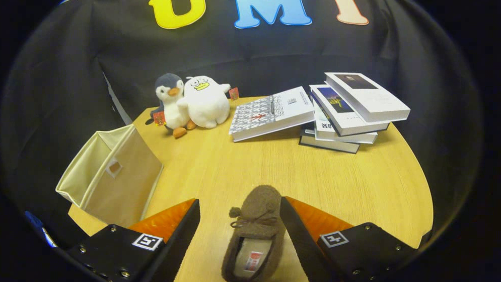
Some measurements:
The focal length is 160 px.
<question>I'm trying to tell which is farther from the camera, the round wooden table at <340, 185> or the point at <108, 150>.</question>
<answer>The point at <108, 150>.</answer>
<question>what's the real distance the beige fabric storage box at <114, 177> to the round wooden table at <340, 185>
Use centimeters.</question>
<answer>47.7 cm.</answer>
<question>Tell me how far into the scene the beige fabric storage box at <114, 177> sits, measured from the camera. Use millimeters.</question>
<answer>247 mm.</answer>
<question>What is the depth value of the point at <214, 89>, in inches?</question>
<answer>20.4 in.</answer>
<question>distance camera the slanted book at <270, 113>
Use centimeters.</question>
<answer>45.3 cm.</answer>
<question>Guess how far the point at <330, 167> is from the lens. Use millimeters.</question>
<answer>350 mm.</answer>
